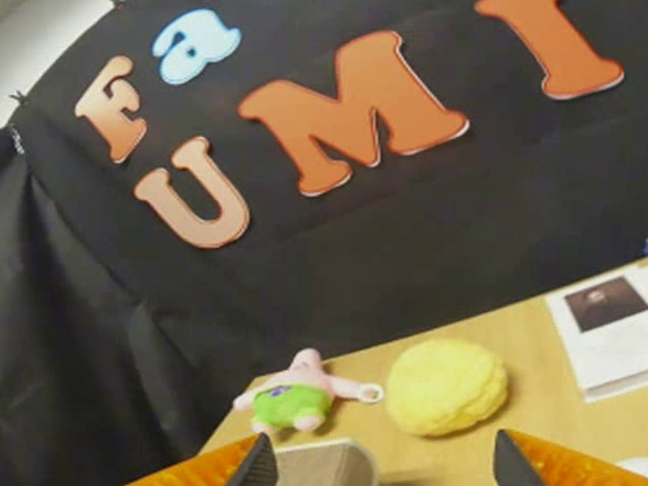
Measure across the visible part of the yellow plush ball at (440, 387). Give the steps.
True size ~ 14.3 cm
Edges: (385, 387), (507, 387)
Size in pixels = 507 - 385 = 122 px
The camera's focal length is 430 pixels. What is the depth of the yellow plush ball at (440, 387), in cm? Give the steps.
Distance = focal length * true size / size in pixels = 430 * 14.3 / 122 = 50.4 cm
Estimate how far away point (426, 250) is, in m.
0.845
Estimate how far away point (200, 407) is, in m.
1.178
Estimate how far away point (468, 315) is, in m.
0.898
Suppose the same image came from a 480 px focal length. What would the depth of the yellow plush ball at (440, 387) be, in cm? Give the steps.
Distance = focal length * true size / size in pixels = 480 * 14.3 / 122 = 56.3 cm
